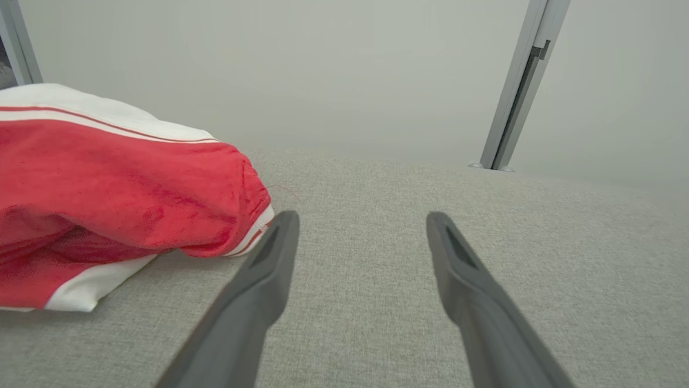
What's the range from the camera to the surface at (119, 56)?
726mm.
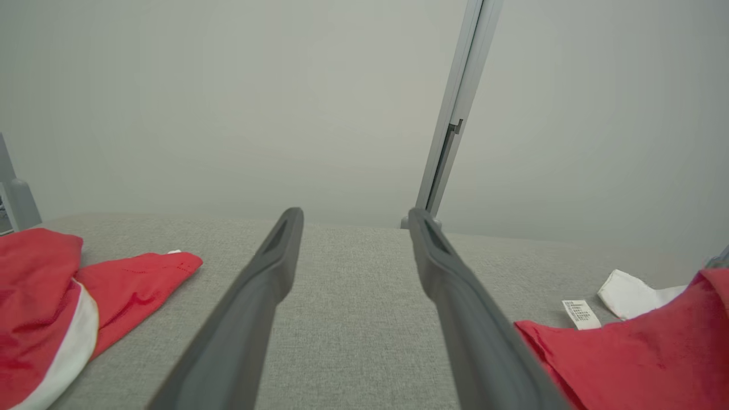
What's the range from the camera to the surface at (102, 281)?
237mm.
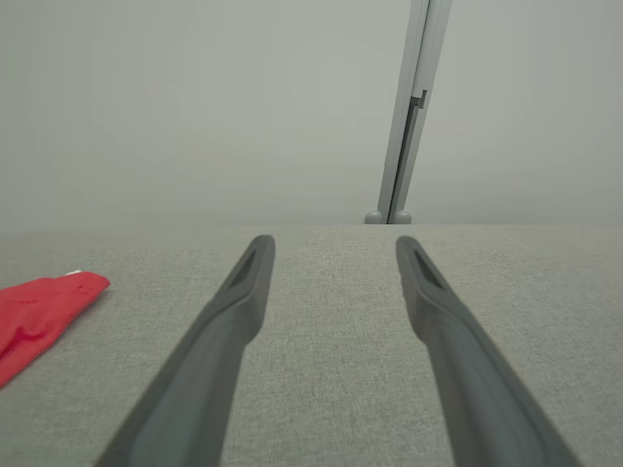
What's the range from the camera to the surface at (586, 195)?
710mm.
